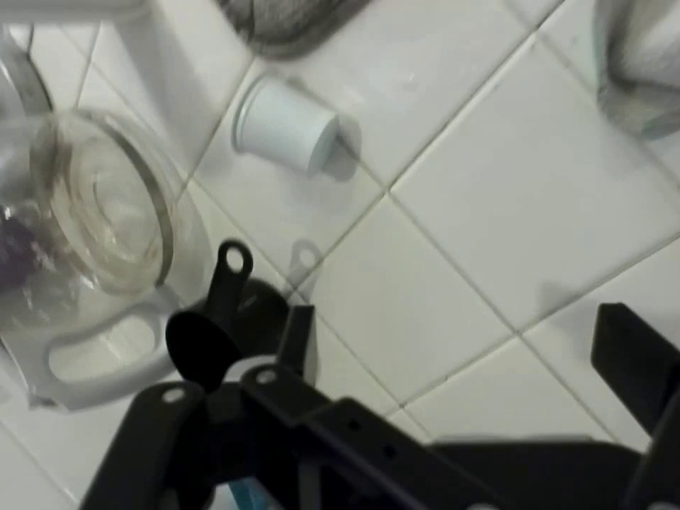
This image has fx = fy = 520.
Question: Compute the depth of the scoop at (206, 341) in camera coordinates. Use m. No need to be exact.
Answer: About 0.39 m

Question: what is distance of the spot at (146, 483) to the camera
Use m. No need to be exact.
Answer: About 0.09 m

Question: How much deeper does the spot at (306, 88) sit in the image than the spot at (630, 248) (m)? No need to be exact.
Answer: About 0.06 m

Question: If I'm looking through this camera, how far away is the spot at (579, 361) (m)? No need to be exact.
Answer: About 0.28 m

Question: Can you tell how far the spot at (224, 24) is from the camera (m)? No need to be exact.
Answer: About 0.32 m

